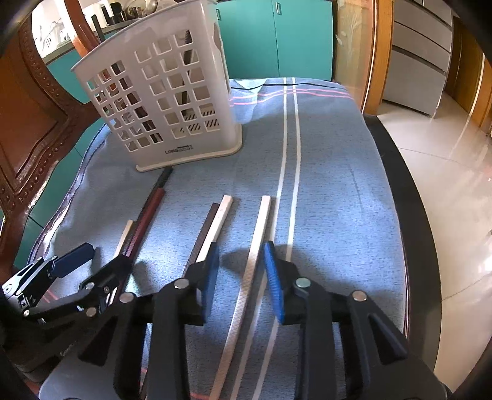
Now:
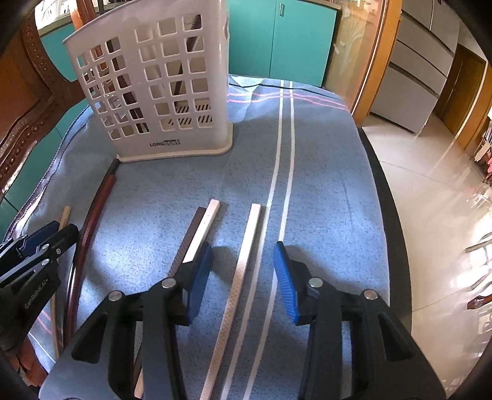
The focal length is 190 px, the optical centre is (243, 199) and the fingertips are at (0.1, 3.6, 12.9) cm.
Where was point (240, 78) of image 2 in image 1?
[244, 81]
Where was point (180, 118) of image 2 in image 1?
[190, 124]
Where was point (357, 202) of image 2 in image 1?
[365, 184]
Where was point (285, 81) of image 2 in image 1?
[287, 78]
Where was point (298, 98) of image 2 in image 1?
[301, 93]
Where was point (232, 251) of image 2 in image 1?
[245, 242]
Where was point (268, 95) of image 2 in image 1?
[272, 94]
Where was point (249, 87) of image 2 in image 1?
[254, 88]
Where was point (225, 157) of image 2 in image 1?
[236, 156]
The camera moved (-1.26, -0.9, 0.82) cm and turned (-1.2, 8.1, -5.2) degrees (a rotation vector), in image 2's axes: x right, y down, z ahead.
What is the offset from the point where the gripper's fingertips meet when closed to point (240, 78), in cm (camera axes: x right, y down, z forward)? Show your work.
Same point in image 1: (244, 81)
Lens distortion: too large to triangulate
Depth ≈ 25.6 cm
Right of the camera ≈ -0.5 cm
Down from the camera ≈ -19.3 cm
From the fingertips = (right, down, depth) − fingertips = (-0.5, -19.3, 25.6) − (0.1, 3.6, 12.9) = (-0.6, -22.9, 12.7) cm
Between the fingers? no
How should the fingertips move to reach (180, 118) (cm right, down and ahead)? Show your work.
Same point in image 1: (190, 124)
Lens distortion: too large to triangulate
Depth ≈ 14.5 cm
Right of the camera ≈ -5.4 cm
Down from the camera ≈ -7.0 cm
From the fingertips = (right, down, depth) − fingertips = (-5.4, -7.0, 14.5) − (0.1, 3.6, 12.9) = (-5.5, -10.6, 1.6) cm
Between the fingers? no
